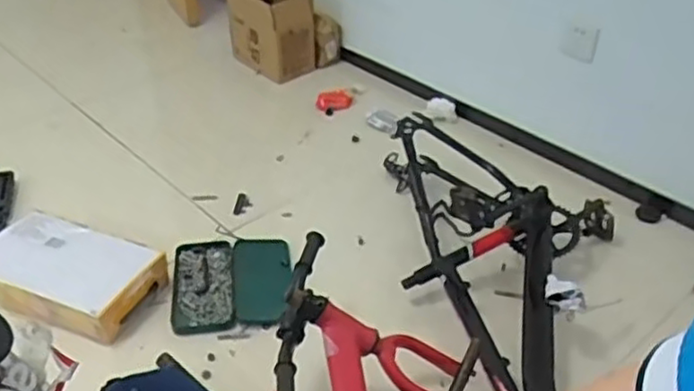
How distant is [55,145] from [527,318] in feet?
3.942

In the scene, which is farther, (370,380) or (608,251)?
(608,251)

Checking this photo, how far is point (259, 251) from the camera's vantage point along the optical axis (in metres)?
1.512

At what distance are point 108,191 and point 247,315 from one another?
0.626 m

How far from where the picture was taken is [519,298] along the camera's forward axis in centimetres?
144.2

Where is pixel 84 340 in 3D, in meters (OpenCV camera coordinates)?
(-0.498, 0.275, 1.332)

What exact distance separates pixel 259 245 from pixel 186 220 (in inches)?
10.42

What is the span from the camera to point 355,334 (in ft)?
3.676

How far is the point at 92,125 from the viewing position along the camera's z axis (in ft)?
6.433

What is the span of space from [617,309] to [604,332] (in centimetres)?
4.9

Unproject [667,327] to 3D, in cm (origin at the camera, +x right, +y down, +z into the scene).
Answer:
(64.4, 26.6, 140.9)

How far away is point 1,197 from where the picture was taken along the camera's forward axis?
1.639 meters

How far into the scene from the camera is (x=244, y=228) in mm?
1621

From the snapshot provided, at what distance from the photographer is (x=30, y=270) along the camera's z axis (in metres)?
1.425

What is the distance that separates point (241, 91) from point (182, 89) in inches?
8.36

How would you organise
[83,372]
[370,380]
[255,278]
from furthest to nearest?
1. [255,278]
2. [83,372]
3. [370,380]

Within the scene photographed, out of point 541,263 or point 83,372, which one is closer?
point 83,372

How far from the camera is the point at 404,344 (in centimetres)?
121.3

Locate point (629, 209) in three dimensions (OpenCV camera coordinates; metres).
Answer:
(0.671, 0.033, 1.664)

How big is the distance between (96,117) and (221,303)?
2.812 feet

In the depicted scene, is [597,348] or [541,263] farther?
[541,263]

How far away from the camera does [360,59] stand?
7.468 feet

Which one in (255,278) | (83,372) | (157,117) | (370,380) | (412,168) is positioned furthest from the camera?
(157,117)
